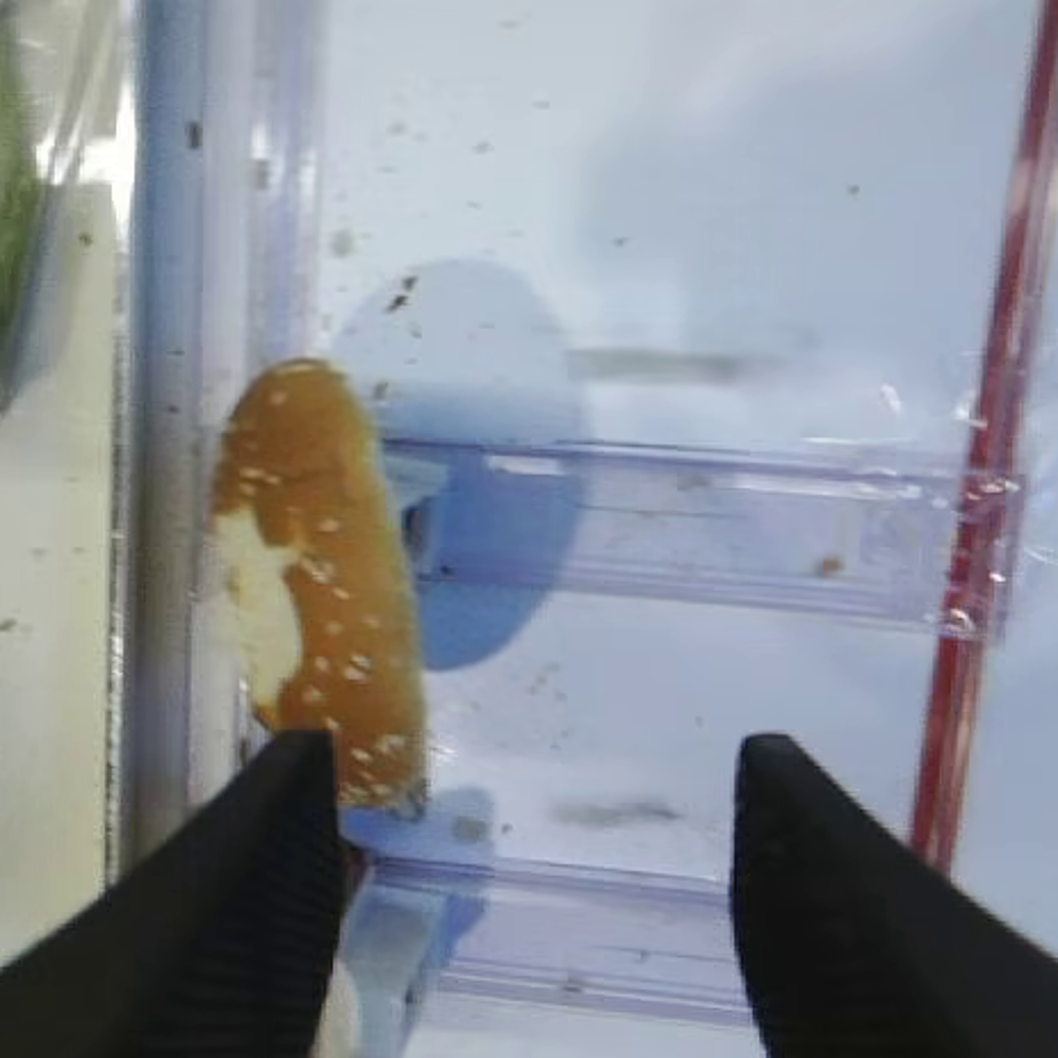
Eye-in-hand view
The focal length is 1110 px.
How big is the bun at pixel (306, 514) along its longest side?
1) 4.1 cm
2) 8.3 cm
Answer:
2
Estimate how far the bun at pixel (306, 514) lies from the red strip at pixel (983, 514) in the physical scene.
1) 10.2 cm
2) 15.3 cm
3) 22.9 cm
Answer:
2
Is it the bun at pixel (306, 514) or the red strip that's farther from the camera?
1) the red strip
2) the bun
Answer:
1
